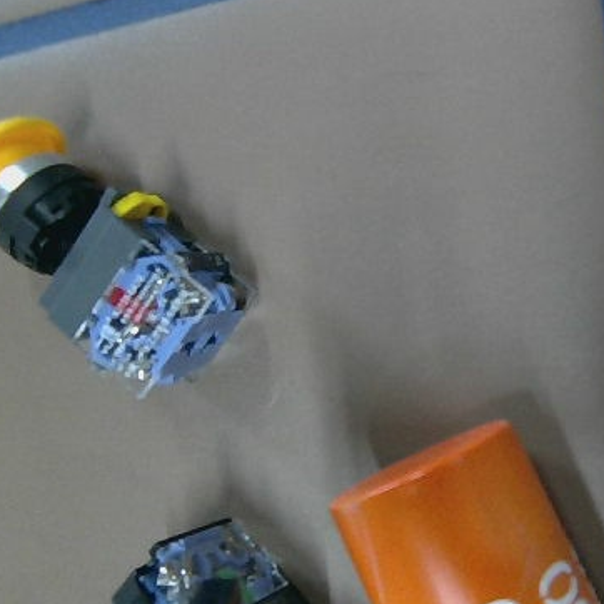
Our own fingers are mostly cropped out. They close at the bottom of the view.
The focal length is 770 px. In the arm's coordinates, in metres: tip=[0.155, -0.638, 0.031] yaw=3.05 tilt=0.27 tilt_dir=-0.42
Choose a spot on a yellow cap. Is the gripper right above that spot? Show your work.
Yellow cap: pixel (7, 142)
Going straight down, the gripper lands at: (469, 590)
Offset right in the image ≈ -0.119 m
Offset up in the image ≈ 0.103 m
Image right, in the arm's axes = (cos(yaw), sin(yaw)) = (cos(3.05), sin(3.05)) = (-0.996, 0.091)
Image up, in the arm's axes = (-sin(yaw), cos(yaw)) = (-0.091, -0.996)
Move = offset right × image right + offset up × image up = -0.119 × (-0.996, 0.091) + 0.103 × (-0.091, -0.996) = (0.109, -0.113) m
Goal = tip + move = (0.155, -0.638) + (0.109, -0.113) = (0.264, -0.751) m
Length of the move = √(0.109² + (-0.113)²) = 0.157 m
Lined up (within 0.02 m)? 0.157 ≥ 0.02, so no
